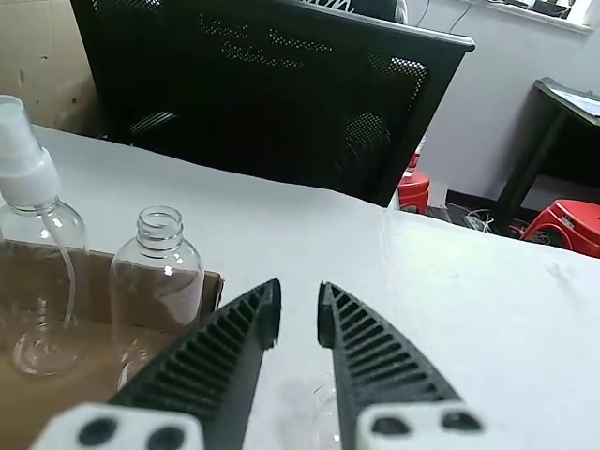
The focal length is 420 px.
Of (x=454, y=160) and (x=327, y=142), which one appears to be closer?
(x=327, y=142)

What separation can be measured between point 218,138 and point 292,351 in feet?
1.50

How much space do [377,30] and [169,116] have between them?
13.29 inches

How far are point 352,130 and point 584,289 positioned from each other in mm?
347

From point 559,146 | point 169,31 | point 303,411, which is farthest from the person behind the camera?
point 559,146

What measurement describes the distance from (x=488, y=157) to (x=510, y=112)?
0.24m

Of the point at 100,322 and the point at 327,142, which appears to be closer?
the point at 100,322

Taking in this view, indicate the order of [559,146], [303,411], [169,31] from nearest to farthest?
1. [303,411]
2. [169,31]
3. [559,146]

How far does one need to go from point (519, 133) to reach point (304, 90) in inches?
75.50

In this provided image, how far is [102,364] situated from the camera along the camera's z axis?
0.842 feet

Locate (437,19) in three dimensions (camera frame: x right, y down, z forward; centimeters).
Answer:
(60.0, -95.5, 196.3)

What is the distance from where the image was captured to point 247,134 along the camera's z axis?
651 millimetres

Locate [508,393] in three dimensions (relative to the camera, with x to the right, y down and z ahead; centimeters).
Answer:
(14.5, 12.1, 30.7)

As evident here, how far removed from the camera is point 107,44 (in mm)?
598

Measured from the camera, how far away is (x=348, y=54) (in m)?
0.54

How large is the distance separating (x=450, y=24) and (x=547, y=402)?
2.02m

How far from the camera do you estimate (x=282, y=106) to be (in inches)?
23.82

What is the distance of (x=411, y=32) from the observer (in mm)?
487

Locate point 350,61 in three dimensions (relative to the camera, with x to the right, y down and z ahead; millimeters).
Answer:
(54, -210, 542)

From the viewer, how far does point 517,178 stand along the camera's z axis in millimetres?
2122

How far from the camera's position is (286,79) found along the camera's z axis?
1.905ft

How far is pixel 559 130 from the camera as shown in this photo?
1918 millimetres
